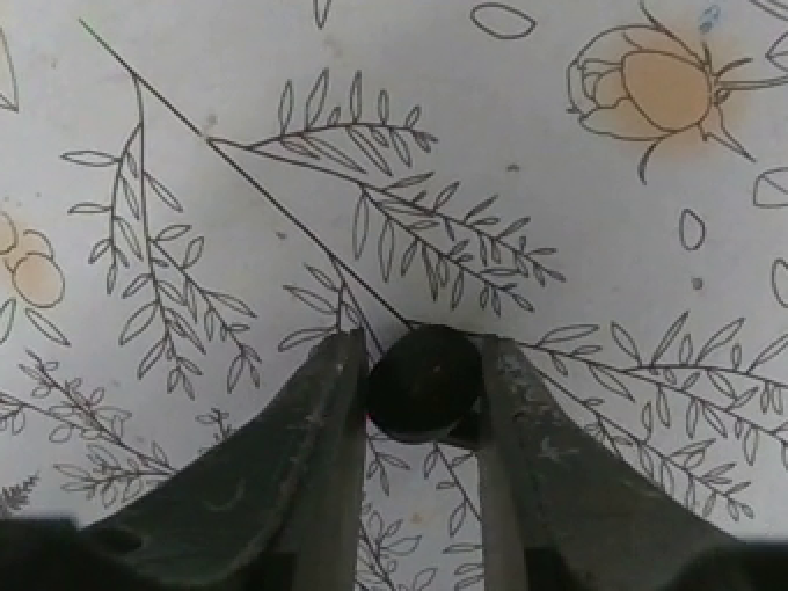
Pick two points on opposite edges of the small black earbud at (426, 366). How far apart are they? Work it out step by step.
Physical span: about 1.8 cm
Endpoints: (420, 442), (430, 324)
Span in pixels = sqrt((430 - 420)^2 + (442 - 324)^2) = 118 px
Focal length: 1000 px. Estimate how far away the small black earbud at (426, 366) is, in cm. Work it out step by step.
Depth = focal length * physical span / span in pixels = 1000 * 1.8 / 118 = 15.3 cm
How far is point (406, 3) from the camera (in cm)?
13.4
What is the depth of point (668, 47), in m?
0.132
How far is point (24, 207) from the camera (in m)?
0.154
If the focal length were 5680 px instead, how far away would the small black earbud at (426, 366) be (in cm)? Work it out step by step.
Depth = focal length * physical span / span in pixels = 5680 * 1.8 / 118 = 86.6 cm
